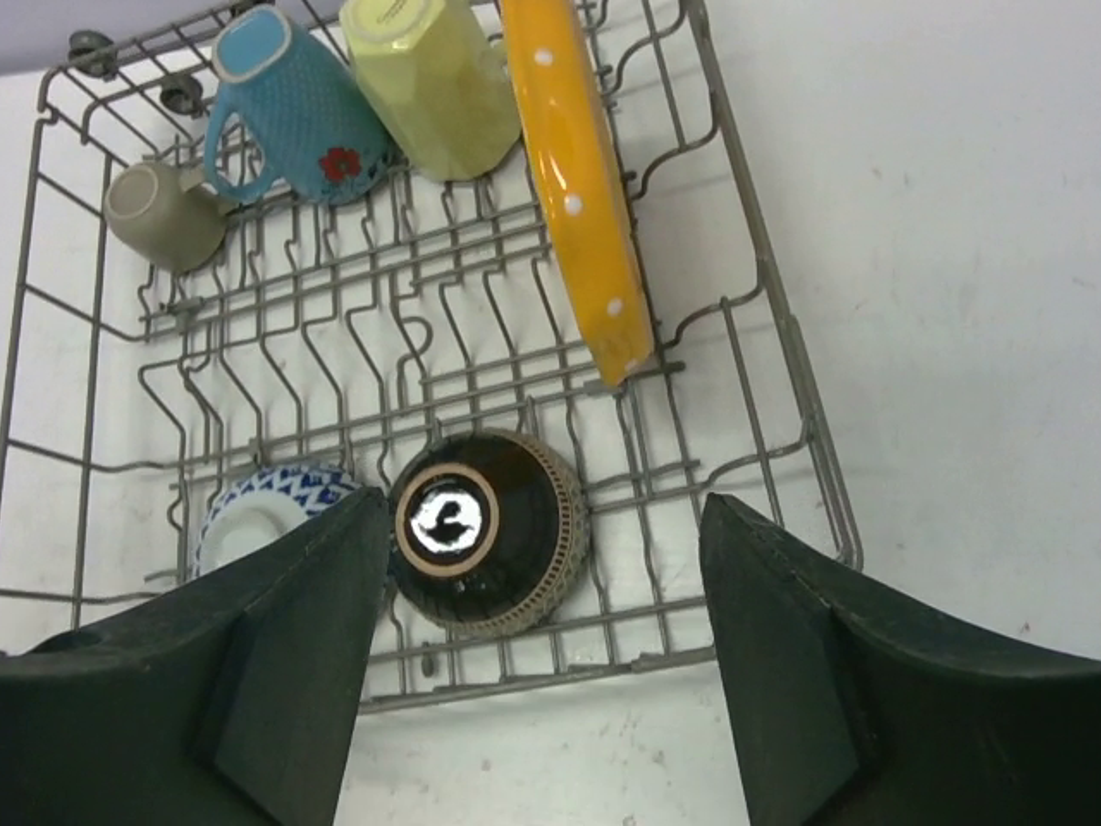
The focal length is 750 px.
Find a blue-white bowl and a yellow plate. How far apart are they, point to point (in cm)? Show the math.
Blue-white bowl: pixel (286, 494), depth ≈ 40.0 cm
Yellow plate: pixel (554, 81), depth ≈ 27.1 cm
Gap across the image ≈ 21.9 cm
Depth gap = 40.0 − 27.1 = 12.9 cm
Straight-line distance = √(gap across the image² + depth gap²) = √(21.9² + 12.9²) = 25.4 cm
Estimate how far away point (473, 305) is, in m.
0.470
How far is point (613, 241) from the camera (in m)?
0.288
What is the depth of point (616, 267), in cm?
29.2
